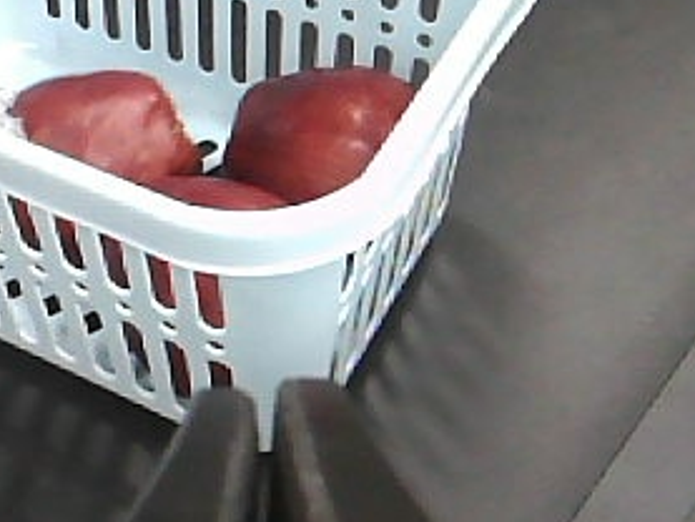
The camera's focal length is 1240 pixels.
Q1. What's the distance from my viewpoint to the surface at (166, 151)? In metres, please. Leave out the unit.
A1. 0.442

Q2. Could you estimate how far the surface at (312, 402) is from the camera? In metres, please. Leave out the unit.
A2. 0.112

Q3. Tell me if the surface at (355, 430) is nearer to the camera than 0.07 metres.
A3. nope

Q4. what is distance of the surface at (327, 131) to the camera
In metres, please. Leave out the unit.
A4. 0.440

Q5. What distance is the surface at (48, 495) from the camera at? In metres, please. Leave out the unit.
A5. 0.422

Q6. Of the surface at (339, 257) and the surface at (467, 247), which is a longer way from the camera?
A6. surface at (467, 247)

